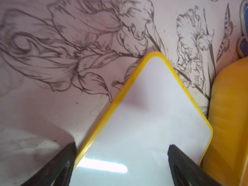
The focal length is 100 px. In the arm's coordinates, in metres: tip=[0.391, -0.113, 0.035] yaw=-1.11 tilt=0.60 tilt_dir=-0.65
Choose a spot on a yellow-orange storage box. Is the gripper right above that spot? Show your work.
Yellow-orange storage box: pixel (236, 112)
Where the gripper would land: (112, 137)
Error right in the picture ≈ 0.213 m
Error up in the picture ≈ -0.004 m
Picture right, in the arm's axes = (cos(yaw), sin(yaw)) = (cos(-1.11), sin(-1.11)) = (0.445, -0.896)
Picture up, in the arm's axes = (-sin(yaw), cos(yaw)) = (0.896, 0.445)
Move = error right * picture right + error up * picture up = 0.213 * (0.445, -0.896) + (-0.004) * (0.896, 0.445) = (0.091, -0.193) m
New position = tip + move = (0.391, -0.113) + (0.091, -0.193) = (0.482, -0.306) m
Length of the move = sqrt(0.091^2 + (-0.193)^2) = 0.213 m
Lined up (within 0.02 m)? 0.213 >= 0.02, so no
